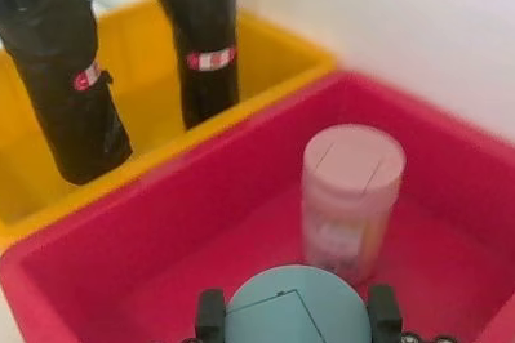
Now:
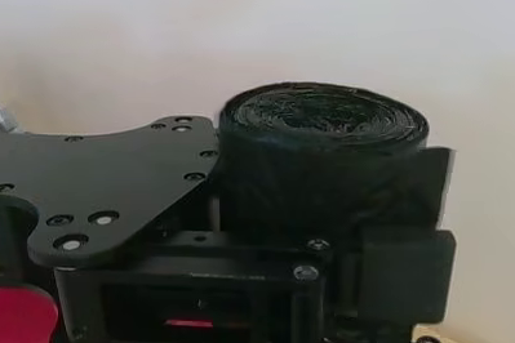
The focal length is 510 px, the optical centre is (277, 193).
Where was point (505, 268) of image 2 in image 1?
out of view
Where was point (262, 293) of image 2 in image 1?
on the gripper
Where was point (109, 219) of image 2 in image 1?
on the gripper
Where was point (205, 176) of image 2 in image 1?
on the gripper
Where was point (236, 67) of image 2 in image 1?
out of view
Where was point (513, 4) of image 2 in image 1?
out of view
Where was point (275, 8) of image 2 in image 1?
out of view
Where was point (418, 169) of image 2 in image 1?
on the gripper
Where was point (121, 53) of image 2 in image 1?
out of view
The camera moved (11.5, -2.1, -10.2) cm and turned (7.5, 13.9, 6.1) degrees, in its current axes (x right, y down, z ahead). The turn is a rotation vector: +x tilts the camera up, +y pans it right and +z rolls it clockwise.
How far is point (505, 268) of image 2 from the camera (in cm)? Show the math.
In image 1: out of view, so can't triangulate
Depth by eye ~ 29.6 cm
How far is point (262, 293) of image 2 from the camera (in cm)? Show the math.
In image 1: it moves with the camera, so can't triangulate
Depth by eye ~ 9.7 cm
